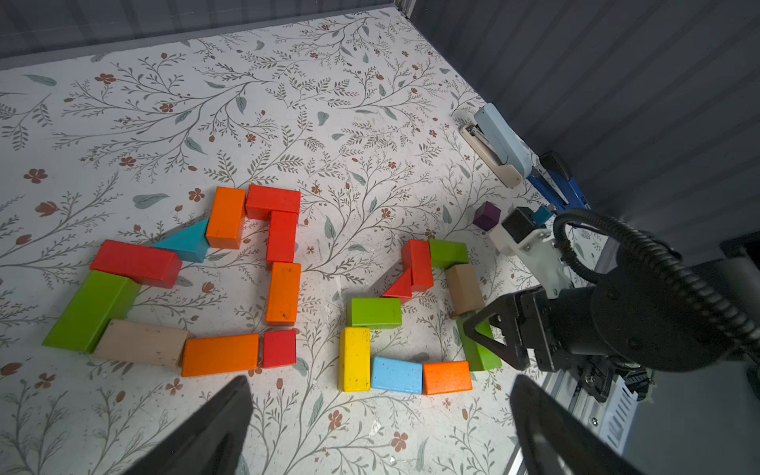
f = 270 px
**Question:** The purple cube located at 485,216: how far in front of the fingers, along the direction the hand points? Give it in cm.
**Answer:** 33.3

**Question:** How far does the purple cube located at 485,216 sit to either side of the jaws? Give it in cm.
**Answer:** 17.0 right

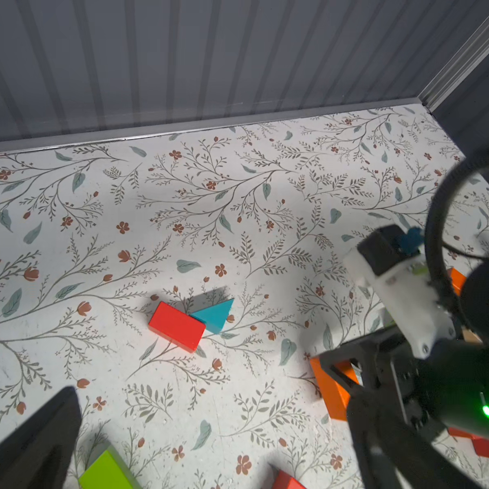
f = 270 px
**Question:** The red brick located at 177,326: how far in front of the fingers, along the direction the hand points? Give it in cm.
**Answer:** 16.8

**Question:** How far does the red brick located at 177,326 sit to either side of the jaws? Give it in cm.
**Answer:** 3.8 left

